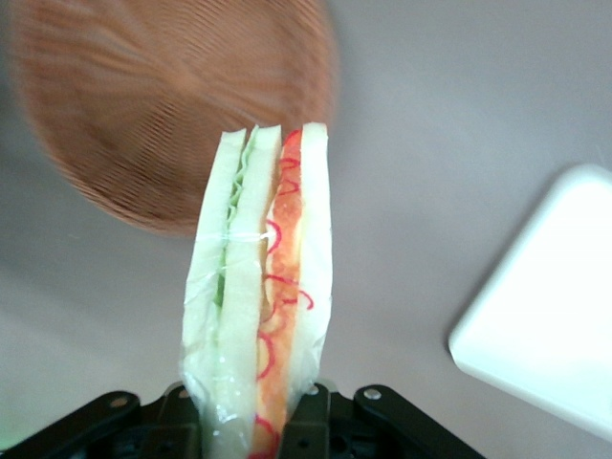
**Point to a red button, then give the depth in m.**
not visible

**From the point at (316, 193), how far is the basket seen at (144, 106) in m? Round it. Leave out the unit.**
0.33

